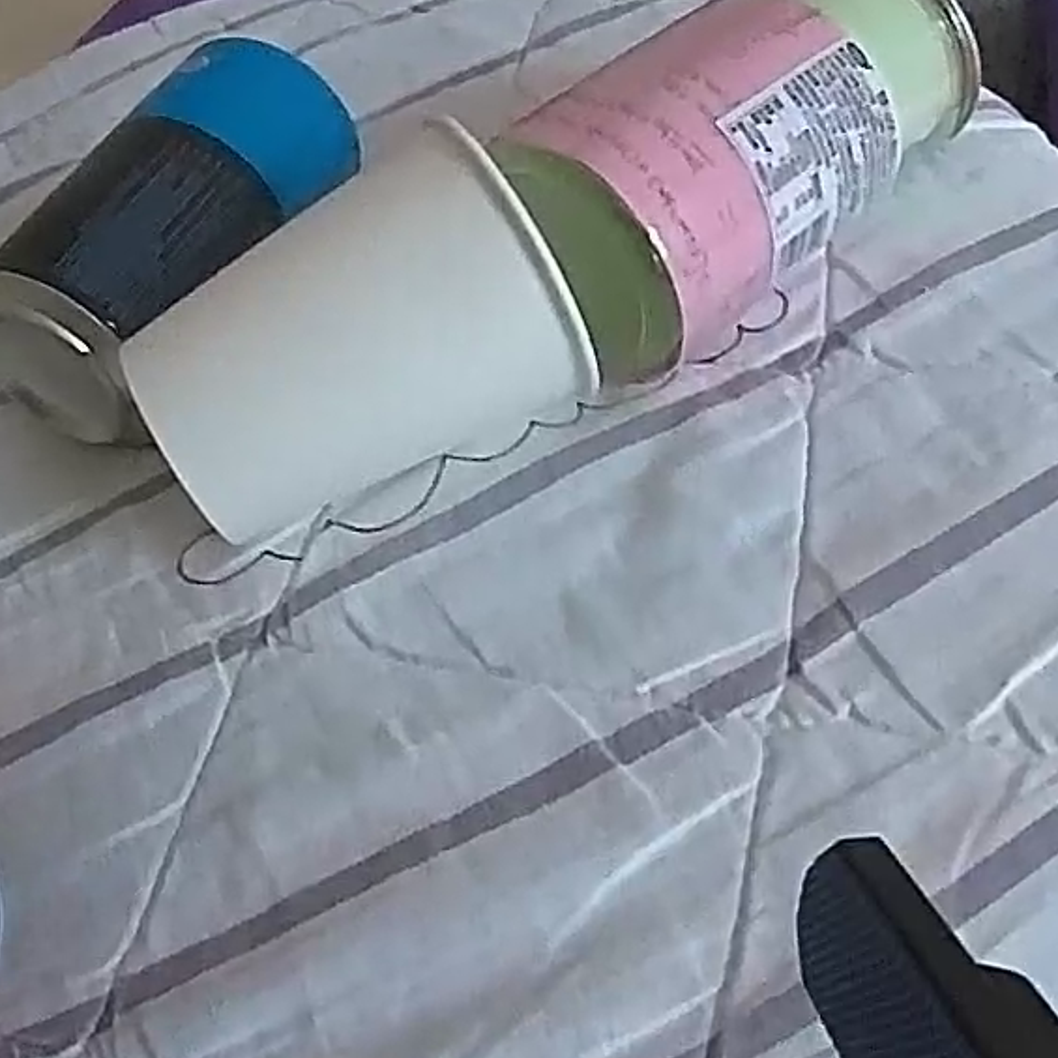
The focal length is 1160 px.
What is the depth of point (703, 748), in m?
0.201
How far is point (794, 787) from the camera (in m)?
0.191
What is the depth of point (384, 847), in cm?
20.5
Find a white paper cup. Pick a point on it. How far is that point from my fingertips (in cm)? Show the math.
Where the fingertips would meet: at (403, 864), depth ≈ 12.9 cm
White paper cup: at (407, 323), depth ≈ 22.8 cm
Ahead = object depth − fingertip depth = 22.8 − 12.9 = 9.9 cm
Right of the fingertips ≈ 0.2 cm
Down from the fingertips ≈ -8.1 cm
Distance = √(ahead² + right² + down²) = √(9.9² + 0.2² + (-8.1)²) = 12.8 cm
